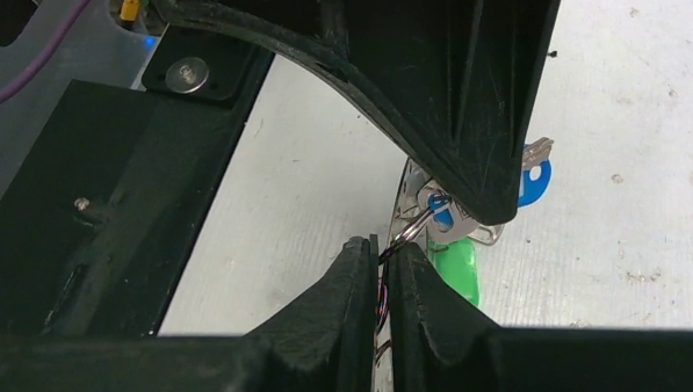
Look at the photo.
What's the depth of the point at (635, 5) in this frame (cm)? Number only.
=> 34.3
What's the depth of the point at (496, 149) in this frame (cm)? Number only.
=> 15.4
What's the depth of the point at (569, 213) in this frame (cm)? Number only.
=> 28.6
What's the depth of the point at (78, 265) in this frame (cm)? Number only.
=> 31.5
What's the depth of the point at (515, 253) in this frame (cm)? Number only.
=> 28.1
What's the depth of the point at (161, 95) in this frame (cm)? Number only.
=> 36.0
